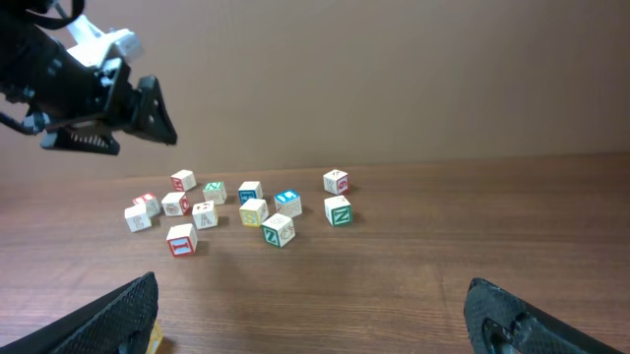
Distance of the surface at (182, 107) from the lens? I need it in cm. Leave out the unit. 63
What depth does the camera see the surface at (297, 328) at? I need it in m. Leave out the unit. 0.30
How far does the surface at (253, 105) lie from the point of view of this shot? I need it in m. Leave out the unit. 0.61
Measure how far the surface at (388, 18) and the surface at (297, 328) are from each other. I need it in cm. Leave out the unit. 48
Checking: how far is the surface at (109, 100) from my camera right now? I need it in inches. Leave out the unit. 11
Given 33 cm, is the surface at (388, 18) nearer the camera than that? no
